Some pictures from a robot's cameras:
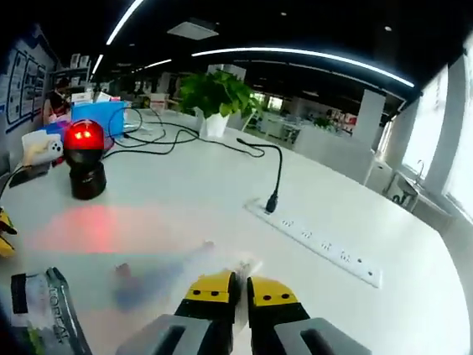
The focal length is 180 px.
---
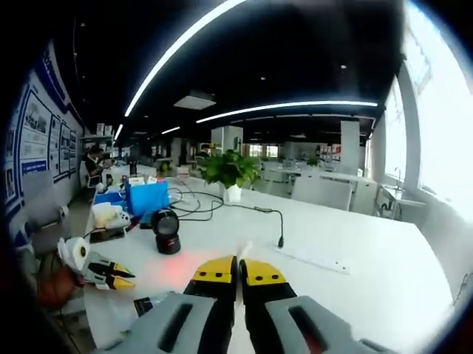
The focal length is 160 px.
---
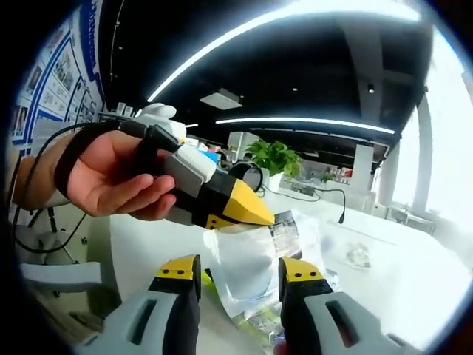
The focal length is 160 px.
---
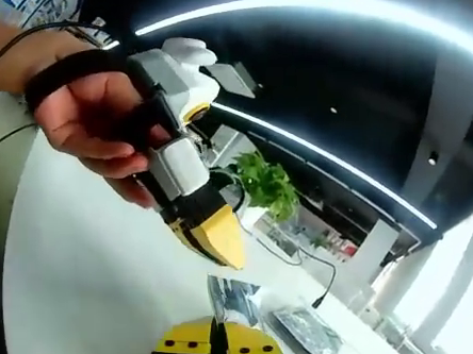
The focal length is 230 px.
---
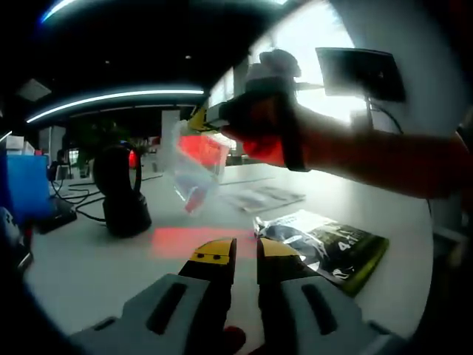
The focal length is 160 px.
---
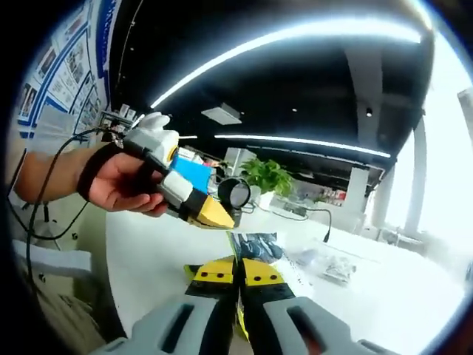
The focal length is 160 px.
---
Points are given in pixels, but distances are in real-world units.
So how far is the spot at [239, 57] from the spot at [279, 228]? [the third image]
~3.044 meters

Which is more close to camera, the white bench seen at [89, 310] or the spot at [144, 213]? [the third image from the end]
The white bench seen at [89, 310]

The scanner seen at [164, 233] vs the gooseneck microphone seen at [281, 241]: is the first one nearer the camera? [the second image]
Yep

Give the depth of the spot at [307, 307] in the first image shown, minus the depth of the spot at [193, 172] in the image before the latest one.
-0.116 meters

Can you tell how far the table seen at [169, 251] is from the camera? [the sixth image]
~0.198 meters

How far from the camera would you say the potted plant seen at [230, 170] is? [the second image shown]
~0.877 meters

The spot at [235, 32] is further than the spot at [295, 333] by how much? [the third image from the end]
~2.708 meters

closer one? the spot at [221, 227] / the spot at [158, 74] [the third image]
The spot at [221, 227]

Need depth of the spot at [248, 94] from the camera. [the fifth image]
~0.172 meters

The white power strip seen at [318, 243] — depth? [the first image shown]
~0.265 meters

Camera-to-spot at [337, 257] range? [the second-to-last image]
~0.120 meters

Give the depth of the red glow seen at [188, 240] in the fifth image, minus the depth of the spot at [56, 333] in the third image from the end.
0.143 meters

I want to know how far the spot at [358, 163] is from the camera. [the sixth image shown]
~4.121 meters

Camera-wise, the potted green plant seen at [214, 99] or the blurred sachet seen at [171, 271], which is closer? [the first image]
The blurred sachet

